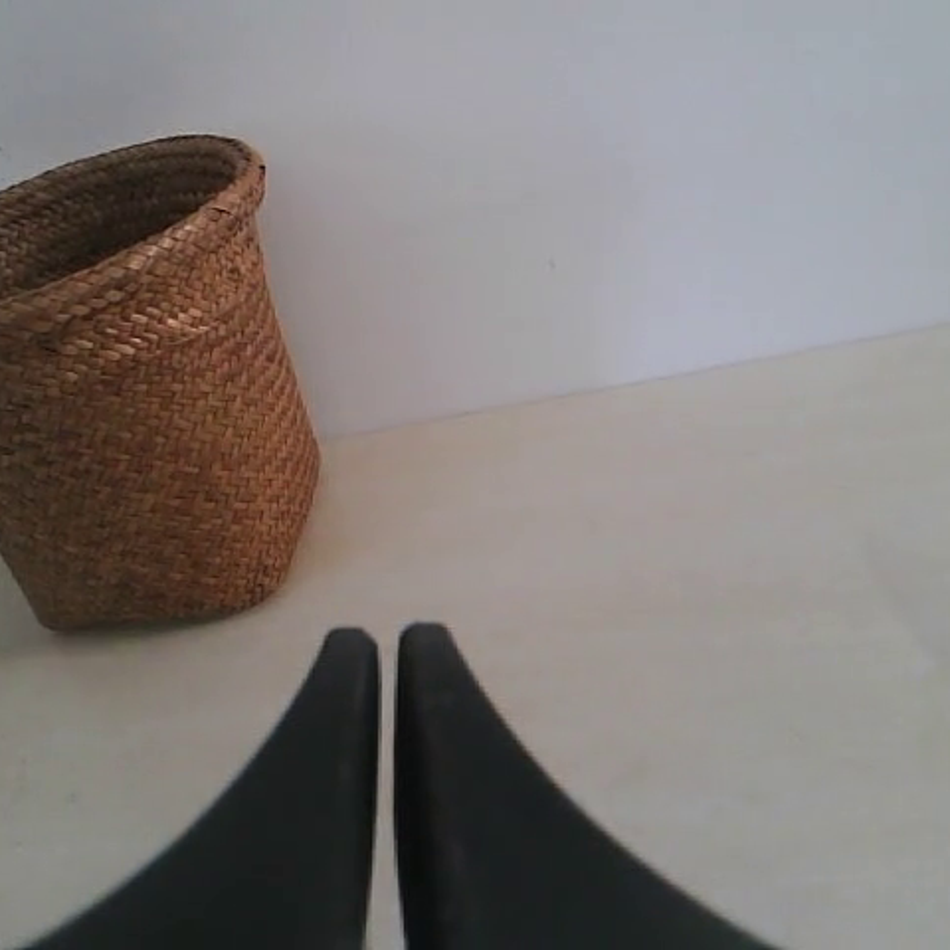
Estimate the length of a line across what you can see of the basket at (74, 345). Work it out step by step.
Real size ≈ 31.4 cm
Edge pixels: (17, 185), (101, 622)
Apparent size = sqrt((101 - 17)^2 + (622 - 185)^2) = 445 px
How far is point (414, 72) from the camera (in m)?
0.62
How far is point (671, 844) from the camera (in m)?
0.39
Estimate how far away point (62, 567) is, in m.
0.58
